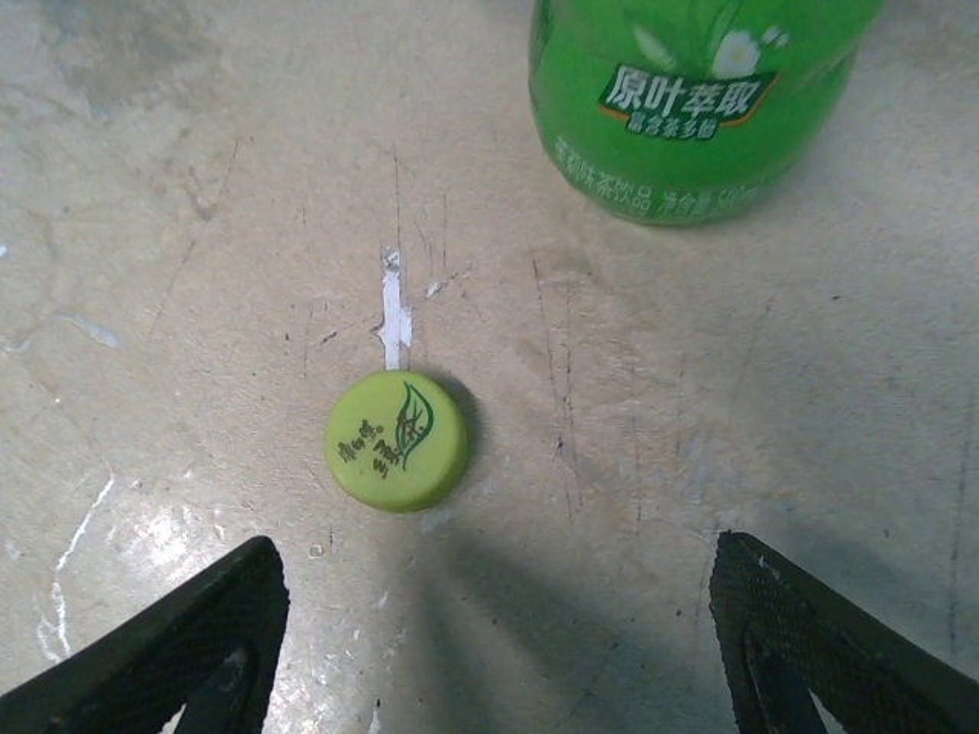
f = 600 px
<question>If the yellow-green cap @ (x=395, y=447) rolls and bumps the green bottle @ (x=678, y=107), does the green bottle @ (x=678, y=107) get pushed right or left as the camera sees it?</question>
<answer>right</answer>
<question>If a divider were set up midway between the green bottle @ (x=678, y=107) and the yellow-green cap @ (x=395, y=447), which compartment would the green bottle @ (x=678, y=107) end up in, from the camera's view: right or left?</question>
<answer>right</answer>
